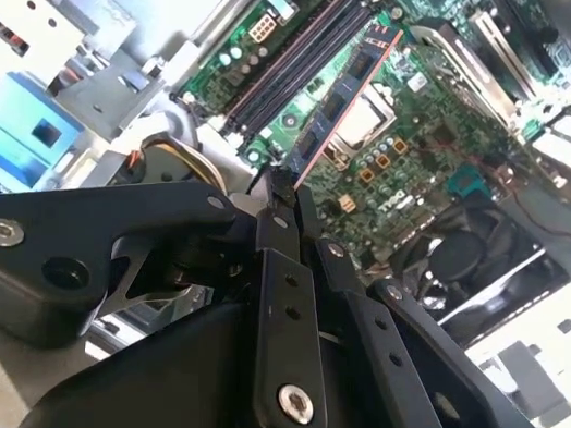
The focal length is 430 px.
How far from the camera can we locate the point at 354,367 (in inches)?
3.30

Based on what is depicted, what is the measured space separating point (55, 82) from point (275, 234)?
0.16 m

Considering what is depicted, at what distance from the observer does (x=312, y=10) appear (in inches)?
12.59

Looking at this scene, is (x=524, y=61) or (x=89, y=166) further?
(x=524, y=61)

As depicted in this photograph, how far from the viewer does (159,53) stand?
1.122 feet

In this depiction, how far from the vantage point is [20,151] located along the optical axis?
20.4 centimetres

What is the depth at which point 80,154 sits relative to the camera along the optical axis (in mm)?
212

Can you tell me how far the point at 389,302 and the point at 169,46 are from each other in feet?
0.99

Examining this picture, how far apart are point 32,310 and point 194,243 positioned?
0.05 metres

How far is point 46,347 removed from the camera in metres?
0.06

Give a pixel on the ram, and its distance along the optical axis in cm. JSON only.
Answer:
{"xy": [344, 92], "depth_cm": 15.6}

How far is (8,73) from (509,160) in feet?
1.20

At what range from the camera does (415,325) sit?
0.11m

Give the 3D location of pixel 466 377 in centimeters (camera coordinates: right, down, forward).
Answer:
(3.9, 3.5, 9.3)

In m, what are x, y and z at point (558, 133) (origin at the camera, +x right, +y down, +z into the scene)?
(0.231, -0.068, 0.372)

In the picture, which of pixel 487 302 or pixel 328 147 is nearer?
pixel 487 302

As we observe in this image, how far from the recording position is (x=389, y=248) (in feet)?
1.31

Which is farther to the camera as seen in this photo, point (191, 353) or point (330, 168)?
point (330, 168)
